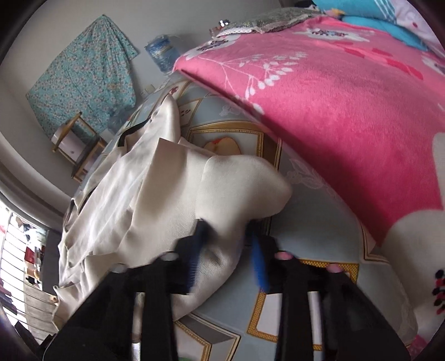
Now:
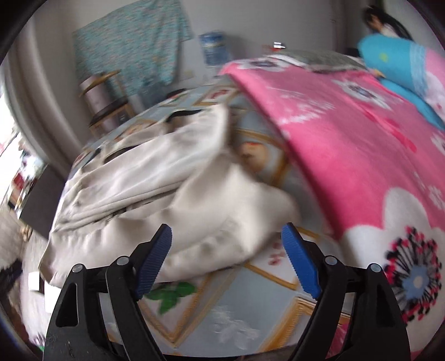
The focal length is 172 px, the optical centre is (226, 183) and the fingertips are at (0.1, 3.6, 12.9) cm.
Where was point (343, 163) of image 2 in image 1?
[358, 121]
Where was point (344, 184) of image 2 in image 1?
[372, 154]
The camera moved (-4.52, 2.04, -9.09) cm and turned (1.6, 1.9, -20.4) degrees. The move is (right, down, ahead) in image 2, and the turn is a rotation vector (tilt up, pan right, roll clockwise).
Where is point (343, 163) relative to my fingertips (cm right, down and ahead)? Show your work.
In image 1: (358, 121)
Lens distortion: too large to triangulate
Estimated depth ~ 20.9 cm
Right of the camera ~ 17.2 cm
Down from the camera ~ -2.9 cm
From the fingertips = (right, down, depth) - fingertips = (17.2, -2.9, 20.9) - (0.1, 3.6, 12.9) = (17.1, -6.5, 8.0) cm
Would the fingertips close on that exact spot? no
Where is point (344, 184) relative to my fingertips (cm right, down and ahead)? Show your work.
In image 1: (372, 154)
Lens distortion: too large to triangulate
Estimated depth ~ 19.6 cm
Right of the camera ~ 16.3 cm
Down from the camera ~ 0.1 cm
From the fingertips = (right, down, depth) - fingertips = (16.3, 0.1, 19.6) - (0.1, 3.6, 12.9) = (16.2, -3.5, 6.7) cm
Would the fingertips close on that exact spot? no
